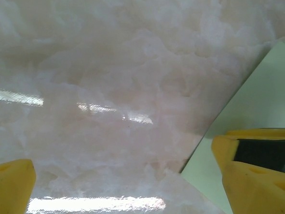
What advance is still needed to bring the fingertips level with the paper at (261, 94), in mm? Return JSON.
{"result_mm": 140}
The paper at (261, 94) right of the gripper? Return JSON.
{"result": true}
